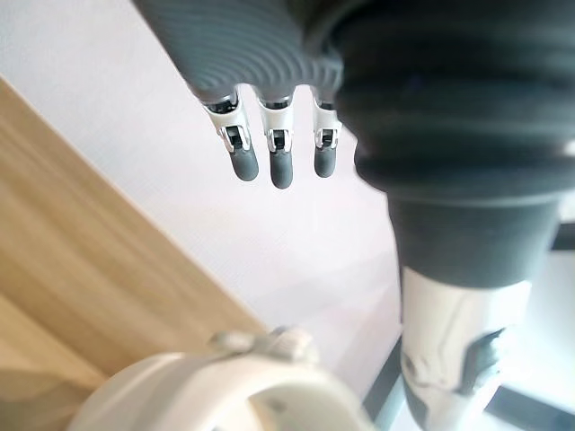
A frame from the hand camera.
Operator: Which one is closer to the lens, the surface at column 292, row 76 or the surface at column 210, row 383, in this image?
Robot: the surface at column 292, row 76
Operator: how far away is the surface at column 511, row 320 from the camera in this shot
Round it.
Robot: around 7 centimetres
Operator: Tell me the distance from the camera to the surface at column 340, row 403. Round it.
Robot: around 15 centimetres
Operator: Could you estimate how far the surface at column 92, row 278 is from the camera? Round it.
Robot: around 14 centimetres
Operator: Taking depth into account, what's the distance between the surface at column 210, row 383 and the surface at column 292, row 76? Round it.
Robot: around 12 centimetres
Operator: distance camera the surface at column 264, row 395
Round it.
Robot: around 16 centimetres
